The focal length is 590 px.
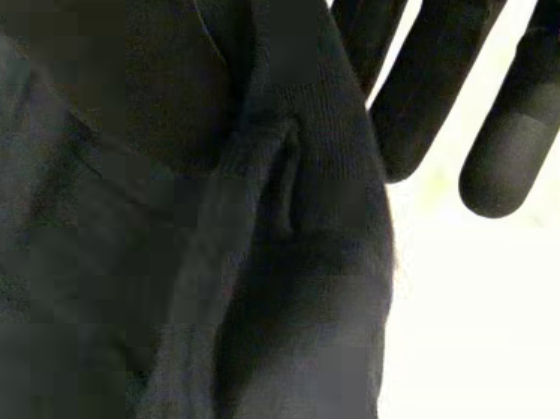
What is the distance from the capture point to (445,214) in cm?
69.2

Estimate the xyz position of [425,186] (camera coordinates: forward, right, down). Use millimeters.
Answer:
(706, 177, -28)

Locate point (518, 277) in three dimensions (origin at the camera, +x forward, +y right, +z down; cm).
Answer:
(64.4, 26.6, 7.6)

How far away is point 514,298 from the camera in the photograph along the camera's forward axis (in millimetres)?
648

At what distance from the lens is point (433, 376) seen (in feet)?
1.983

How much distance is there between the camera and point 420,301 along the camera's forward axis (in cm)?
70.6

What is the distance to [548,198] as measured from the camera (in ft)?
2.052

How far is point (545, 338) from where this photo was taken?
628 millimetres

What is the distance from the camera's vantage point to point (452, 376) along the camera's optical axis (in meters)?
0.636

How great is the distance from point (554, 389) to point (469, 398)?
9.4cm

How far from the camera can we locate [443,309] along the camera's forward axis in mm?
694
